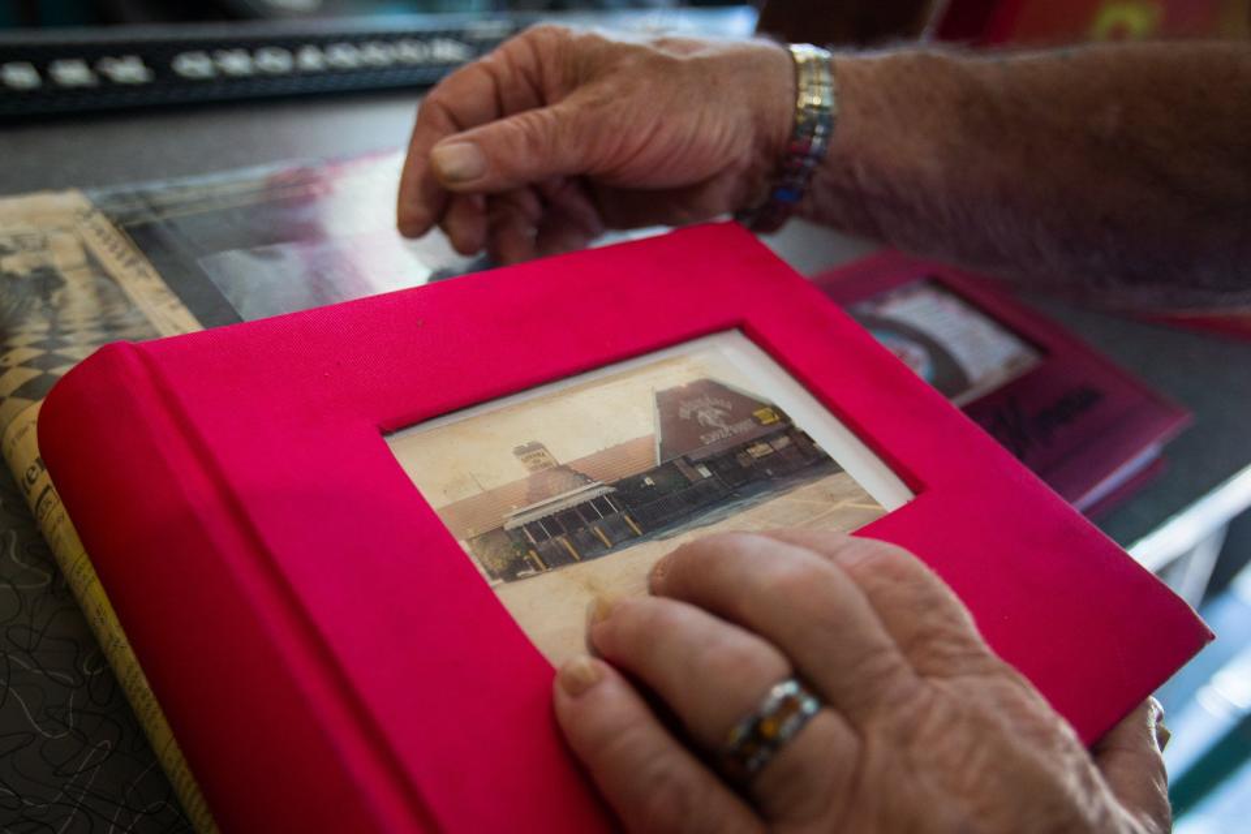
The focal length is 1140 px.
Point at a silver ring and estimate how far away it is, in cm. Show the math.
Position in the image: (769, 727)
Endpoints: (729, 768), (807, 688)
Size in pixels = sqrt((807 - 729)^2 + (768 - 688)^2) = 112 px
Real size: about 2.1 cm
Depth = focal length * real size / size in pixels = 1140 * 2.1 / 112 = 21.4 cm
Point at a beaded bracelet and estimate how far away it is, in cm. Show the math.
Position in the image: (802, 138)
Endpoints: (772, 231), (826, 51)
Size in pixels = sqrt((826 - 772)^2 + (231 - 51)^2) = 188 px
Real size: about 6.7 cm
Depth = focal length * real size / size in pixels = 1140 * 6.7 / 188 = 40.6 cm
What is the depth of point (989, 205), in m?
0.426
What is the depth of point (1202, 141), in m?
0.402
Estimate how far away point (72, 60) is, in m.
0.437
